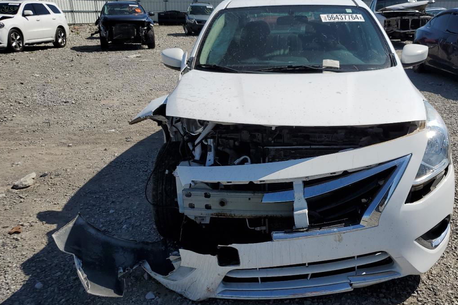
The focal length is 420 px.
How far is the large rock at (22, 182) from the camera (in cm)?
430.5
